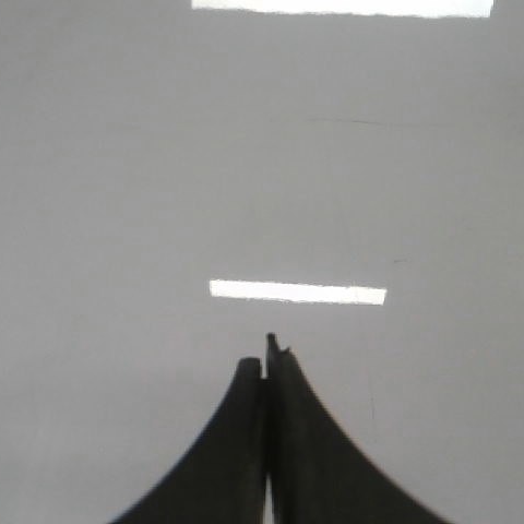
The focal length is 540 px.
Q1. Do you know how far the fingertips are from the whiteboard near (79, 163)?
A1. Distance is 11.8 in.

